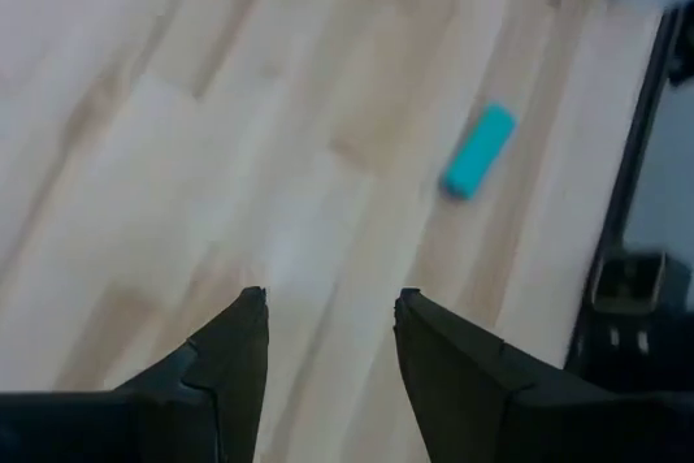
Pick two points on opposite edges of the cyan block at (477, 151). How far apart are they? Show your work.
Actual size ≈ 2.6 cm
Edge pixels: (463, 143), (493, 161)
Size in pixels = √((493 - 463)² + (161 - 143)²) = 35 px
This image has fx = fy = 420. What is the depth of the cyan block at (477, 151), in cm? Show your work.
Depth = focal length × actual size / size in pixels = 420 × 2.6 / 35 = 31.2 cm
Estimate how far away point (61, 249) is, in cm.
25.1
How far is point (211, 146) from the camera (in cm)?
27.7
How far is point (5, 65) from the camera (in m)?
0.26
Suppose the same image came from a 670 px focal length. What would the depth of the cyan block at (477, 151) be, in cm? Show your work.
Depth = focal length × actual size / size in pixels = 670 × 2.6 / 35 = 49.8 cm
